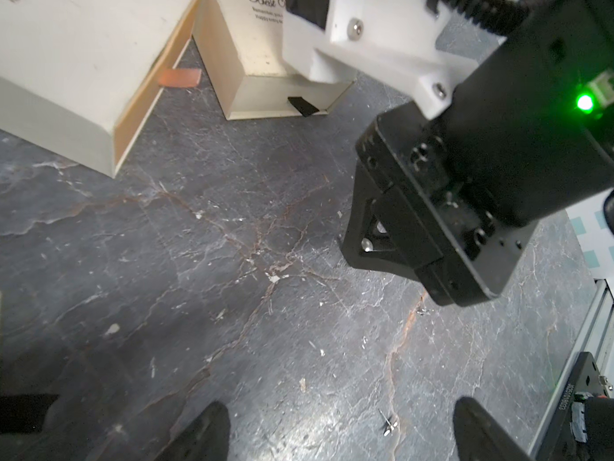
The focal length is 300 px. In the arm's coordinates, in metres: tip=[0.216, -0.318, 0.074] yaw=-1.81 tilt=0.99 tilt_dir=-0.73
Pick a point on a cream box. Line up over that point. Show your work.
Cream box: at (49, 70)
Spot straight below the gripper: (264, 402)
Gap right in the picture ≈ -0.097 m
Gap up in the picture ≈ 0.098 m
Picture right, in the arm's axes = (cos(yaw), sin(yaw)) = (cos(-1.81), sin(-1.81)) = (-0.237, -0.972)
Picture up, in the arm's axes = (-sin(yaw), cos(yaw)) = (0.972, -0.237)
Move = gap right · picture right + gap up · picture up = -0.097 · (-0.237, -0.972) + 0.098 · (0.972, -0.237) = (0.118, 0.071) m
Goal = tip + move = (0.216, -0.318) + (0.118, 0.071) = (0.334, -0.247) m
Distance to move = √(0.118² + 0.071²) = 0.138 m
Lined up before the move (within 0.02 m)? 0.138 ≥ 0.02, so no
